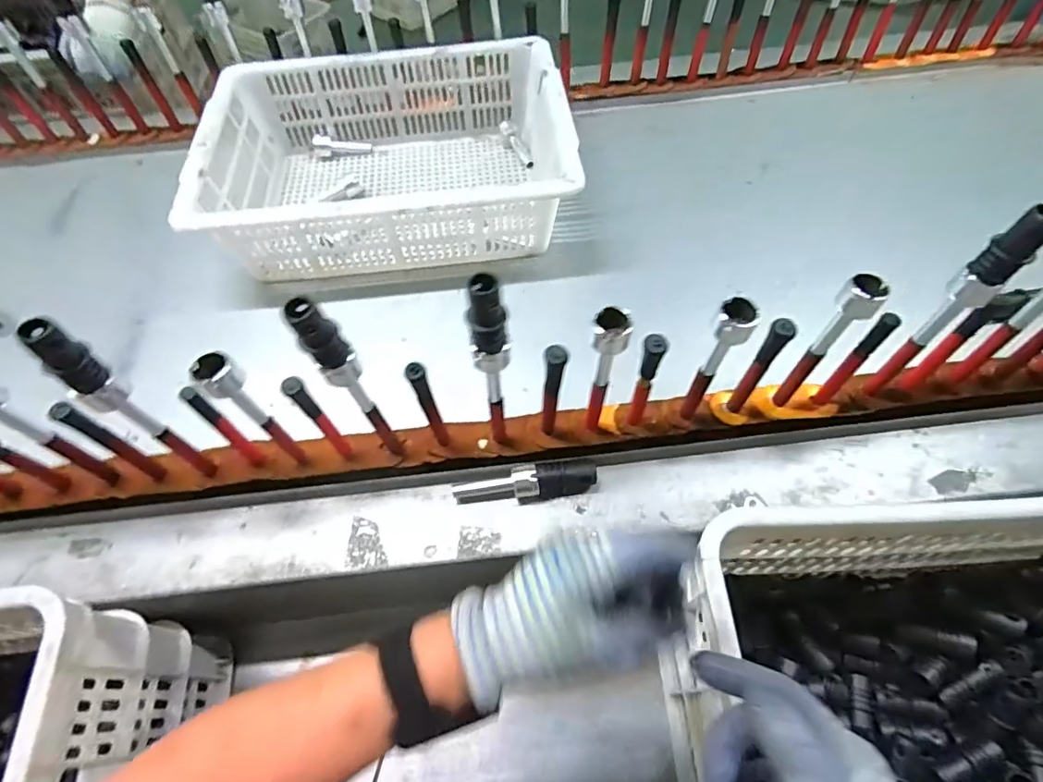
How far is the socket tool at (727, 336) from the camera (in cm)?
51.7
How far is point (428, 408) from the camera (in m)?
0.52
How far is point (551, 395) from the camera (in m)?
0.52
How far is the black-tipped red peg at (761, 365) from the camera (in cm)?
53.5
